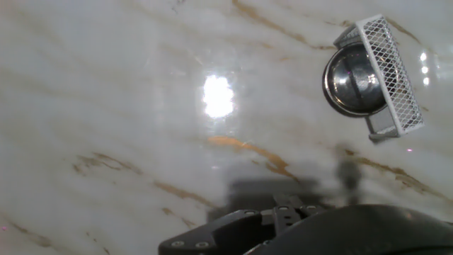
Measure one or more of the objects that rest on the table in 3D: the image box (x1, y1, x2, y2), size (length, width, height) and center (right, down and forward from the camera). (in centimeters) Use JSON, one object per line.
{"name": "white wire mesh basket", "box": [334, 15, 424, 139], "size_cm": [11.6, 3.1, 6.6], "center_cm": [15.0, -4.7, 31.9]}

